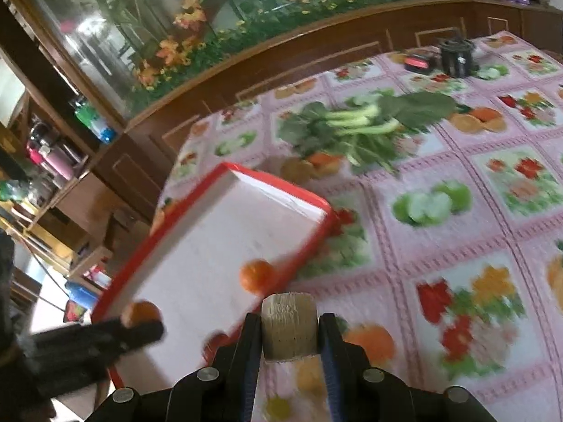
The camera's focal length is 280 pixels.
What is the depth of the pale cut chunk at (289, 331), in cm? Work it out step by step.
Actual size ≈ 2.8 cm
Edge pixels: (286, 292), (292, 360)
Size in the image = √((292 − 286)² + (360 − 292)²) = 68 px
Depth = focal length × actual size / size in the image = 280 × 2.8 / 68 = 11.5 cm
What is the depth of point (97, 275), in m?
1.514
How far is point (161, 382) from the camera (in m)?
0.253
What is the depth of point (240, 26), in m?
0.889
